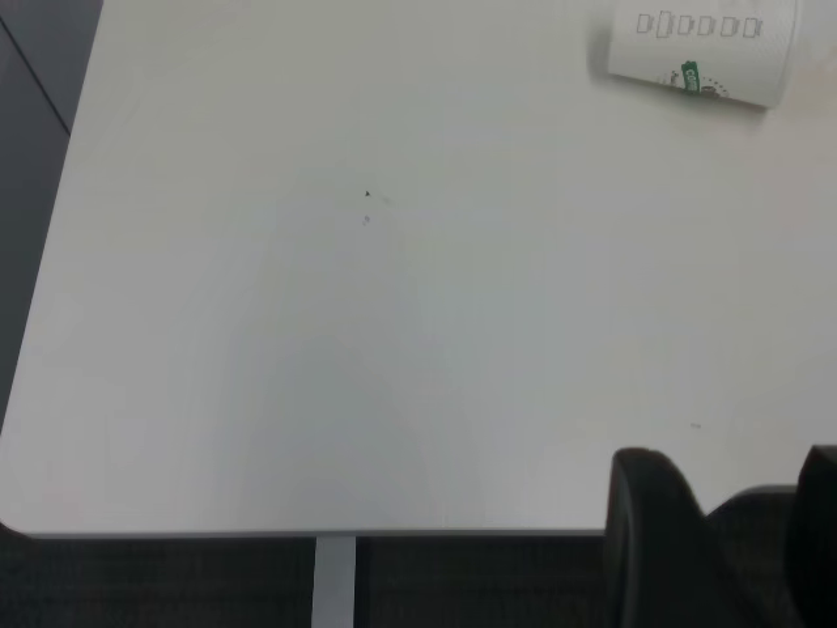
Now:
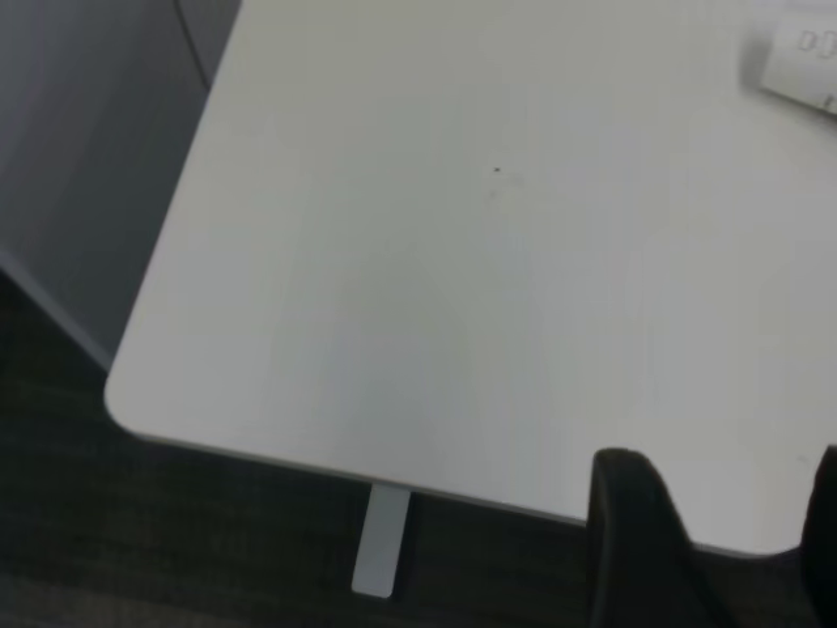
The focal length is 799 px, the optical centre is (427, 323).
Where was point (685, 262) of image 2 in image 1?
[568, 254]
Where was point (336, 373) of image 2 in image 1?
[237, 430]
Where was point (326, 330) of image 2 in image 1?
[219, 387]
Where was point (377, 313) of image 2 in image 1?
[270, 360]
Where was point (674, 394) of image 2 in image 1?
[579, 386]
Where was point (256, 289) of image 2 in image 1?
[138, 358]
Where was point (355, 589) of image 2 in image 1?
out of view
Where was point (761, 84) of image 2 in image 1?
[608, 70]
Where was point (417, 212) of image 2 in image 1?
[295, 250]
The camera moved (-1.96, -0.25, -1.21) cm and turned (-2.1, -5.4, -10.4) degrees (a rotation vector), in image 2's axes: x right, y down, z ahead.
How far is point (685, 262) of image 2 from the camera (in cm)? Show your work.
In image 1: (568, 254)
Lens distortion: small
With the camera's turn undone = (568, 254) rotated by (2.1, 5.4, 10.4) degrees = (661, 257)
Parallax in x = 661 - 685 = -24 px
Pixels from centre = 661 - 427 = 234 px
Depth = (focal length * move right - pixels from centre * move ahead) / parallax = (799 * (-1.96) - 234 * (-1.21)) / (-24) = (-1566.04 - (-283.14)) / (-24) = -1282.9 / (-24) = 53.5 cm
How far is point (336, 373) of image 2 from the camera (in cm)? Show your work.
In image 1: (237, 430)
Lens distortion: small
With the camera's turn undone = (237, 430) rotated by (2.1, 5.4, 10.4) degrees = (302, 370)
Parallax in x = 302 - 336 = -34 px
Pixels from centre = 302 - 427 = -125 px
Depth = (focal length * move right - pixels from centre * move ahead) / parallax = (799 * (-1.96) - (-125) * (-1.21)) / (-34) = (-1566.04 - 151.25) / (-34) = -1717.29 / (-34) = 50.5 cm
